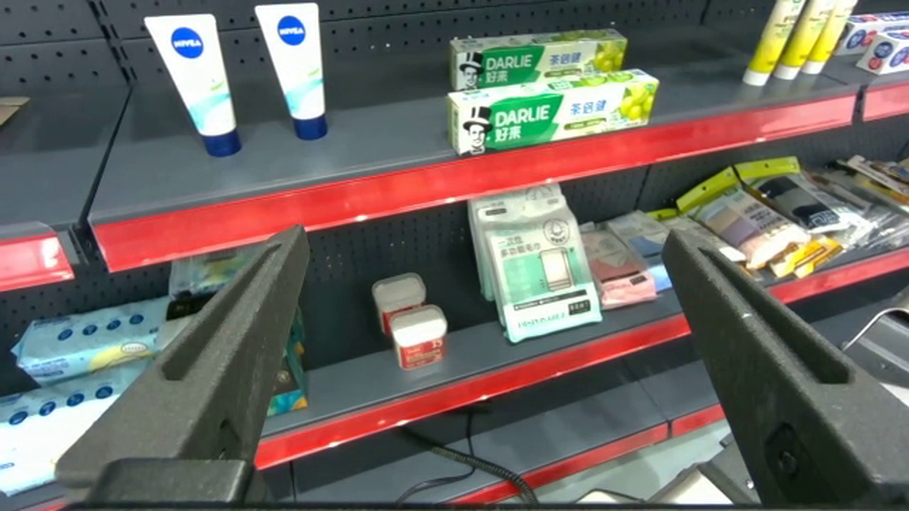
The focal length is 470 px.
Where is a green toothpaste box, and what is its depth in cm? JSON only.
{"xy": [503, 118], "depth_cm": 45.4}
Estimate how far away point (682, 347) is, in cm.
127.8
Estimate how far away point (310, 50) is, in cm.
44.6
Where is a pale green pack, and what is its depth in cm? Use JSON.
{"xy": [547, 300], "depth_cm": 81.7}
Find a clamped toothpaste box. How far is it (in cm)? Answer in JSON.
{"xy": [885, 58], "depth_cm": 62.0}
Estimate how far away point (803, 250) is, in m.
0.911
